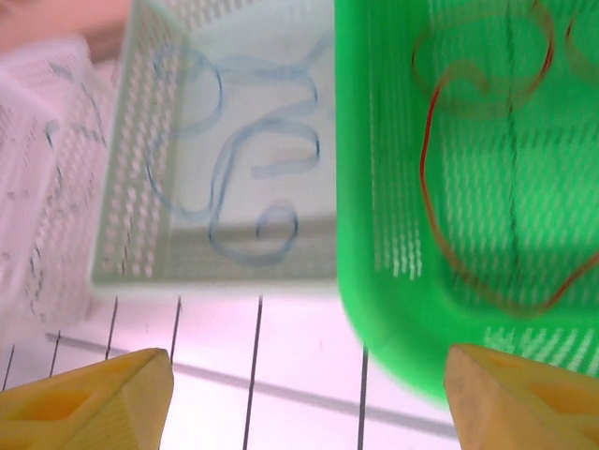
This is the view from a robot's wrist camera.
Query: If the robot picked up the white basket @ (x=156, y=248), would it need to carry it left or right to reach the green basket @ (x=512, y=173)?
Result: right
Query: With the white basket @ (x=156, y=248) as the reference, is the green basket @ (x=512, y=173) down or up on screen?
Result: up
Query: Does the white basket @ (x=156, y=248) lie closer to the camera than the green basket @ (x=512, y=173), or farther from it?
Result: farther
